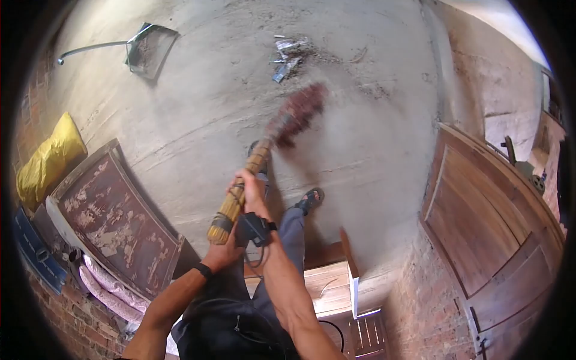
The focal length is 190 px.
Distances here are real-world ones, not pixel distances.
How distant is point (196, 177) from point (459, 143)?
1.50m

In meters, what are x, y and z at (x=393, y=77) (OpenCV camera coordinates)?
(0.513, -0.522, 0.710)

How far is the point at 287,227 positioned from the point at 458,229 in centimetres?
105.5

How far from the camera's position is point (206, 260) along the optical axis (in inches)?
16.48

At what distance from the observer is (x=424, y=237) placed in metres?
1.23

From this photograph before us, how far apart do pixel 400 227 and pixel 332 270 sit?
2.441 ft

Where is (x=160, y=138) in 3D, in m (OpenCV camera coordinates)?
(-0.738, -0.243, 0.831)

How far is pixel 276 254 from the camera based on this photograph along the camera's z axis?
0.36 meters

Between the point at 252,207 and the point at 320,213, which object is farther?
the point at 320,213

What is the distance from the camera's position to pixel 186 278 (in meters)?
0.35

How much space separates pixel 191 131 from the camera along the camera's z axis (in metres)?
0.83

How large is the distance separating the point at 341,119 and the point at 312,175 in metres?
0.35

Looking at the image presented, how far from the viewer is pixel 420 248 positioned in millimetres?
1314

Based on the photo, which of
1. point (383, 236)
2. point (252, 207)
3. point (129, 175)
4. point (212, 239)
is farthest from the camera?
point (383, 236)

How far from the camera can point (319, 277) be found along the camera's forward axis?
3.753ft

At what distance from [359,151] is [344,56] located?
1.681 ft

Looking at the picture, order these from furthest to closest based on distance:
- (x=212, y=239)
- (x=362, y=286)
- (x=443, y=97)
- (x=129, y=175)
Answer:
(x=362, y=286) > (x=129, y=175) > (x=443, y=97) > (x=212, y=239)

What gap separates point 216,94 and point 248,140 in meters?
0.29

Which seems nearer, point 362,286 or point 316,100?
point 316,100

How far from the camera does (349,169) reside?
1.03 meters

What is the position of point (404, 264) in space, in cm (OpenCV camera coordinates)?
(134.2, 97.6, 170.9)

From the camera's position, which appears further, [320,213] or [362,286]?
[362,286]

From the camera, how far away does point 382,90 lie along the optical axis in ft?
2.48
